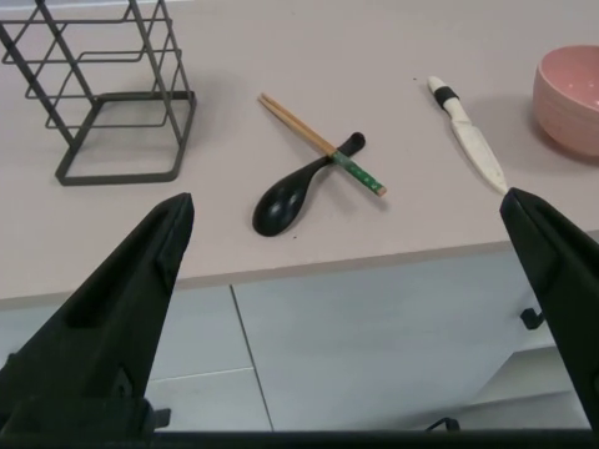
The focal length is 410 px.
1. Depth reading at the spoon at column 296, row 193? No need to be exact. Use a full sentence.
From the viewpoint of this photo, the spoon at column 296, row 193 is 36 cm away.
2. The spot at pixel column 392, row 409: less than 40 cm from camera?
Nope
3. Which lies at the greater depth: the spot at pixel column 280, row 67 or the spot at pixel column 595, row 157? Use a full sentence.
Of the spot at pixel column 280, row 67 and the spot at pixel column 595, row 157, the more remote from the camera is the spot at pixel column 280, row 67.
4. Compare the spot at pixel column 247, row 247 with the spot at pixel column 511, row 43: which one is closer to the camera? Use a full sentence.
Looking at the spot at pixel column 247, row 247 and the spot at pixel column 511, row 43, what sits nearer the lens is the spot at pixel column 247, row 247.
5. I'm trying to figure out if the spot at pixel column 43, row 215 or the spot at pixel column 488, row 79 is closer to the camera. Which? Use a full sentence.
Comparing how far the spot at pixel column 43, row 215 and the spot at pixel column 488, row 79 are from the camera, the nearer is the spot at pixel column 43, row 215.
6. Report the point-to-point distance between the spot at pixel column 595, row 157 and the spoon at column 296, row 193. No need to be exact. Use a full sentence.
The segment joining the spot at pixel column 595, row 157 and the spoon at column 296, row 193 has a length of 33 cm.
